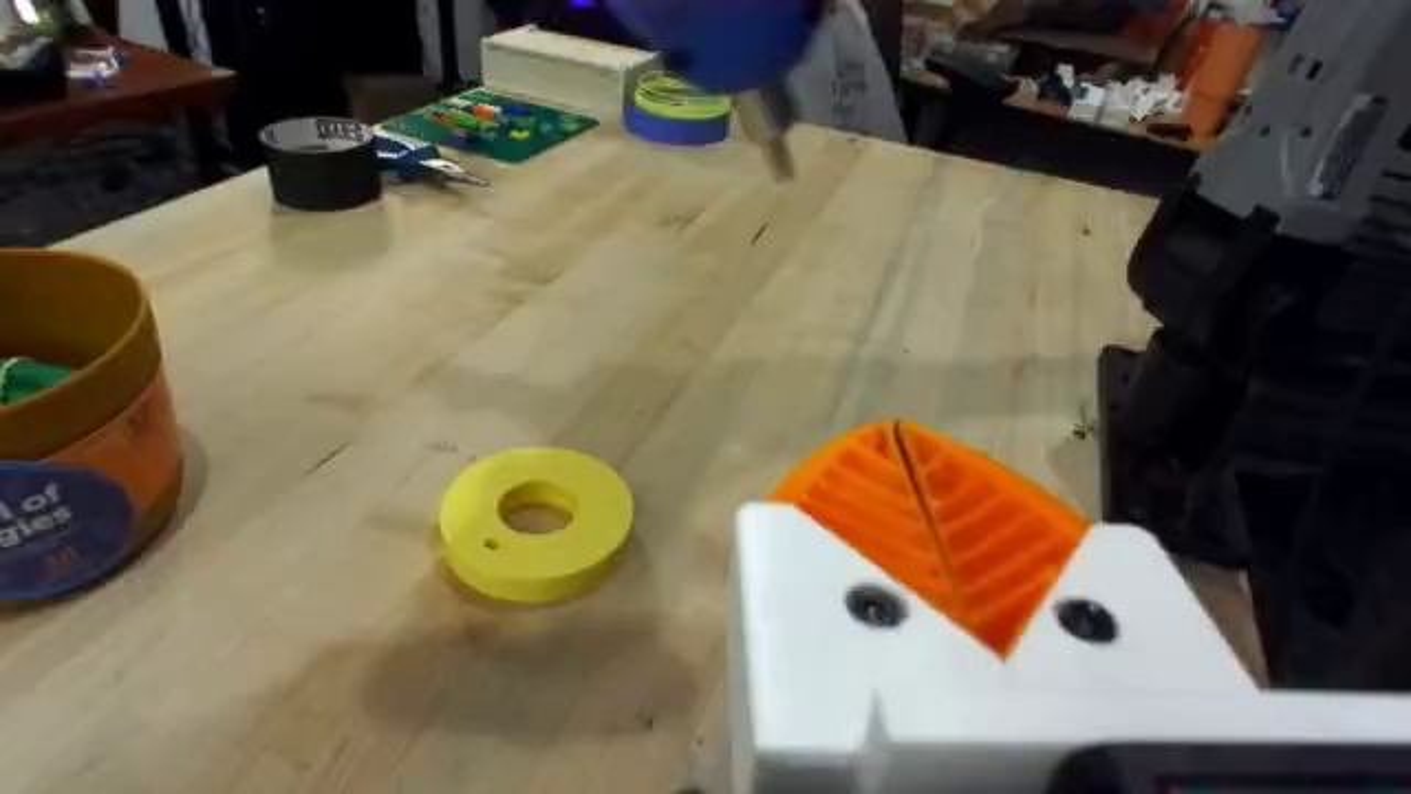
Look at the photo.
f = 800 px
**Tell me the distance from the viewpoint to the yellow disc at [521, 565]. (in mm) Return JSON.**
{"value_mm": 345}

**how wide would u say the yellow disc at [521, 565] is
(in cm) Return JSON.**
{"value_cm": 8.5}

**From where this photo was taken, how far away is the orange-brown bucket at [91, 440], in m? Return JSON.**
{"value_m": 0.299}

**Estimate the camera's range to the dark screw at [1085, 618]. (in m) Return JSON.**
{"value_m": 0.115}

